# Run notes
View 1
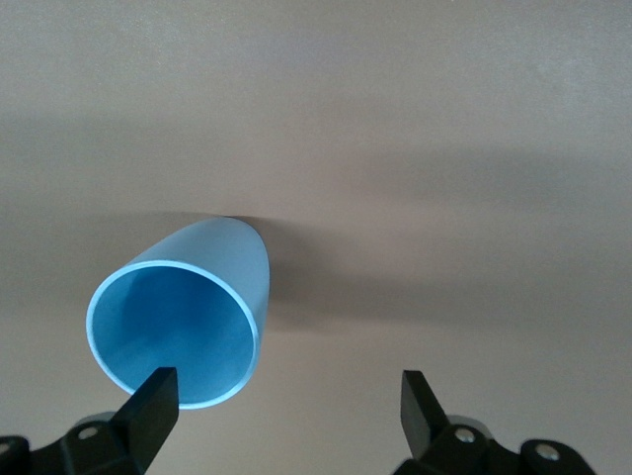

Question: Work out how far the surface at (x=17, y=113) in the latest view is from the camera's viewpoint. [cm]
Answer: The depth is 23.7 centimetres.

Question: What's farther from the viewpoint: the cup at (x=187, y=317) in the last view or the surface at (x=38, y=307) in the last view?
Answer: The surface at (x=38, y=307) in the last view, I'd say.

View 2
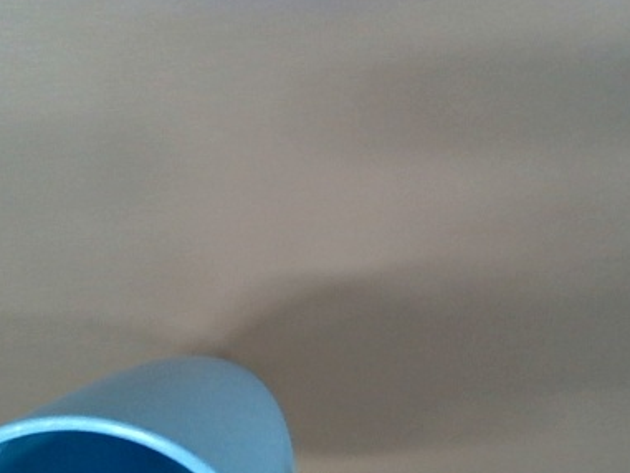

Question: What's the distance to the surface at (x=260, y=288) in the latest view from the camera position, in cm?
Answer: Depth: 23.0 centimetres.

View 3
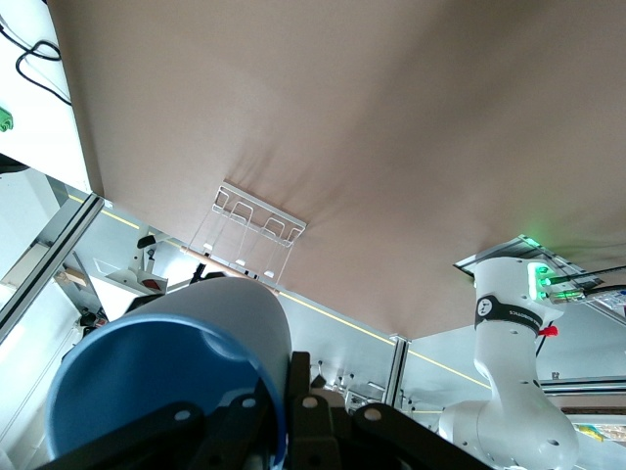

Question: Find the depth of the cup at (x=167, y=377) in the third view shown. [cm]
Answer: That's 17.7 centimetres.

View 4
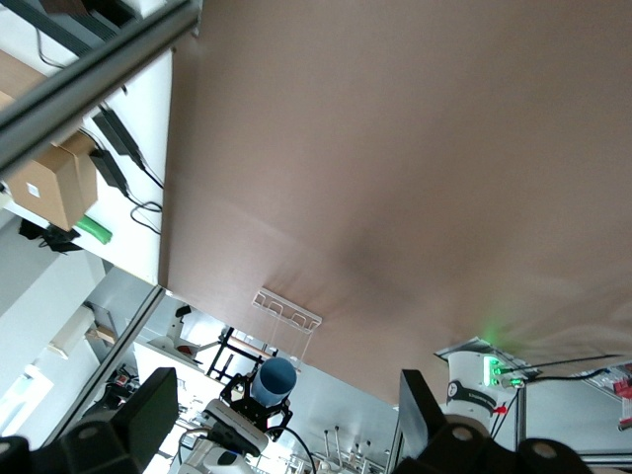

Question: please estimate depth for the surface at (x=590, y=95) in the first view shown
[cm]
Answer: Depth: 22.6 centimetres.

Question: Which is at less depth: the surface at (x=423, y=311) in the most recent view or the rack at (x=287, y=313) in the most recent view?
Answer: The surface at (x=423, y=311) in the most recent view is closer.

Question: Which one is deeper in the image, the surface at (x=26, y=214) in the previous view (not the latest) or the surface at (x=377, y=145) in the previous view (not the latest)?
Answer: The surface at (x=26, y=214) in the previous view (not the latest).

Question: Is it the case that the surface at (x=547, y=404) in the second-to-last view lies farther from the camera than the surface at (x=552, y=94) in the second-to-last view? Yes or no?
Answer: yes

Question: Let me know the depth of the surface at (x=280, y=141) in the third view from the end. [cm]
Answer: Around 21.5 centimetres.

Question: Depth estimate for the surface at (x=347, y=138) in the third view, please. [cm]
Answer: The depth is 66.4 centimetres.

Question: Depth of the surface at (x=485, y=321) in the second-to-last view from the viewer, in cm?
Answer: The camera is 74.4 centimetres from the surface at (x=485, y=321) in the second-to-last view.

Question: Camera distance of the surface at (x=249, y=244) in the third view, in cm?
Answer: Estimated at 109.4 centimetres.

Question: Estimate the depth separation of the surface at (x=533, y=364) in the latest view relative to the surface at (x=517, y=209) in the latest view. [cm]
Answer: The surface at (x=533, y=364) in the latest view is farther by 36.7 centimetres.

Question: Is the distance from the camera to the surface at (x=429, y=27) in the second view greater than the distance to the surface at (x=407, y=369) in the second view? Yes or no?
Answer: no

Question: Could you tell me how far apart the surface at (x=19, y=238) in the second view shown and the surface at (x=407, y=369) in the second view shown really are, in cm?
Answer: They're about 14.7 centimetres apart.

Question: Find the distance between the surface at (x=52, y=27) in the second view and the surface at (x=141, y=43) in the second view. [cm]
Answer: My estimate is 2.8 centimetres.

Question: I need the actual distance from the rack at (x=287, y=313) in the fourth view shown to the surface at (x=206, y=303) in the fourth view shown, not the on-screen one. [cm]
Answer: I'd say 40.3 centimetres.

